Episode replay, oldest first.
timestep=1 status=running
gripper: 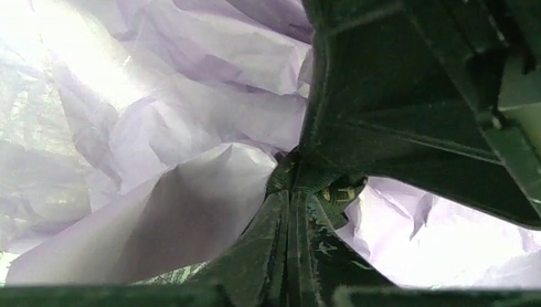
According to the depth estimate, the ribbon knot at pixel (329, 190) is 15.0 cm from the camera.
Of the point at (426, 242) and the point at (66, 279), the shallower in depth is the point at (66, 279).
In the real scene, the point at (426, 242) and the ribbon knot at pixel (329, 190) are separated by 6.4 cm, point to point.
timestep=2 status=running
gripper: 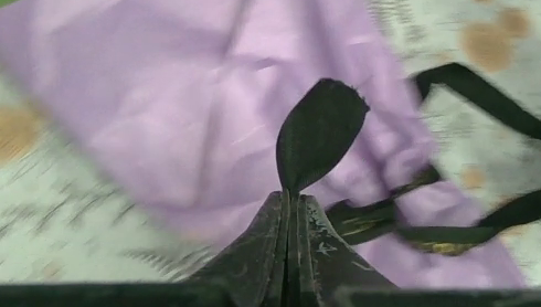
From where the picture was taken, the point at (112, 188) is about 31.2 cm away.
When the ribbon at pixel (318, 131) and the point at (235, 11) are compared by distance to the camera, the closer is the ribbon at pixel (318, 131).
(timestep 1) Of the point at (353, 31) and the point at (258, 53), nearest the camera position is the point at (353, 31).
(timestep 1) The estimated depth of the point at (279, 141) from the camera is 17.6 cm.
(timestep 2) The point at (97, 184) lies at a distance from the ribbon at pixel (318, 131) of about 21.0 cm.
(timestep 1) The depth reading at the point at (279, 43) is 17.1 cm.
